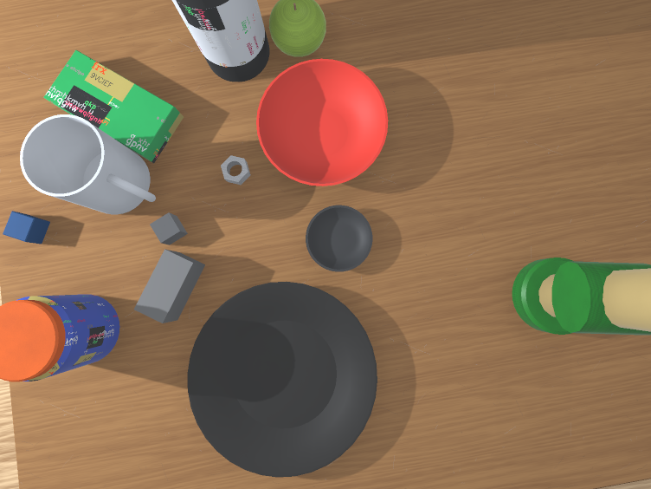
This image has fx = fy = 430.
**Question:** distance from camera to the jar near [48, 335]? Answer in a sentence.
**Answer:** It's 43.2 centimetres away.

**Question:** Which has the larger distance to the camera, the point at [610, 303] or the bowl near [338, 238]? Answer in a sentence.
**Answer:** The bowl near [338, 238] is more distant.

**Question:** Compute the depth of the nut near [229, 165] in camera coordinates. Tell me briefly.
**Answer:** Around 56.2 centimetres.

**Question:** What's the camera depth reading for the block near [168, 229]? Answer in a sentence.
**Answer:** That's 53.8 centimetres.

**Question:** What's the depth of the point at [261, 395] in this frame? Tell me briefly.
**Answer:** Around 53.9 centimetres.

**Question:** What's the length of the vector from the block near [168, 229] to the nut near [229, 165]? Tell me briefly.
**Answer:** roughly 11.4 centimetres

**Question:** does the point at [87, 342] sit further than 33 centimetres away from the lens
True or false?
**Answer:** True.

